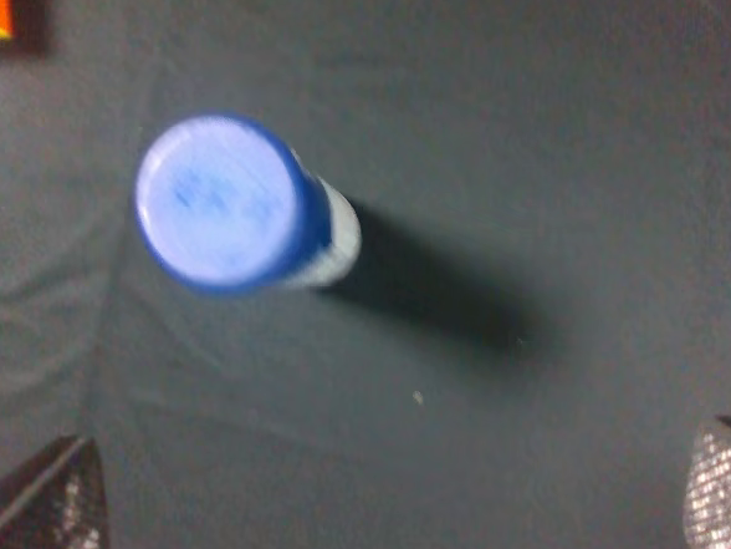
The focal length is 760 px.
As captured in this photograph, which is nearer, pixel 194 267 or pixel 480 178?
pixel 194 267

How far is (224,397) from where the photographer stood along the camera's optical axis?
1.299 ft

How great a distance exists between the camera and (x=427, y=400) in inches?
15.32

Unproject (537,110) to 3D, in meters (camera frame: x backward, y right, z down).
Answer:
(-0.387, 0.088, -0.084)

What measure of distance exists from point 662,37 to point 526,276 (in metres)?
0.138

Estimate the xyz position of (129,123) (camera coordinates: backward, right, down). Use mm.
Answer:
(-399, -124, -79)

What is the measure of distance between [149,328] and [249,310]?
0.053m

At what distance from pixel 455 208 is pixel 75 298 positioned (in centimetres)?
20.4

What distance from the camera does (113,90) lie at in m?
0.400

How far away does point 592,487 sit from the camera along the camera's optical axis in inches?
15.09

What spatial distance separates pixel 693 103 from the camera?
382 millimetres

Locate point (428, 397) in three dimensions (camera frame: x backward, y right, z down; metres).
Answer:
(-0.389, 0.032, 0.063)

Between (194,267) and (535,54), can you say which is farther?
(535,54)

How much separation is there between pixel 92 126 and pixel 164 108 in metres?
0.039

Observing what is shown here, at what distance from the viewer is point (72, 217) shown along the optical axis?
0.401 metres

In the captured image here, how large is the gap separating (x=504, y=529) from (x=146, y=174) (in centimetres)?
26.5

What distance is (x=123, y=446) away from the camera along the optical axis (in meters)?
0.399

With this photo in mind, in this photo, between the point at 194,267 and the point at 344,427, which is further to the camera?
the point at 344,427

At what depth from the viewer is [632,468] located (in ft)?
1.253

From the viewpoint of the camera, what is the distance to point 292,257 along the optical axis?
0.225m

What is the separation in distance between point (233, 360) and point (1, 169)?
15.8cm
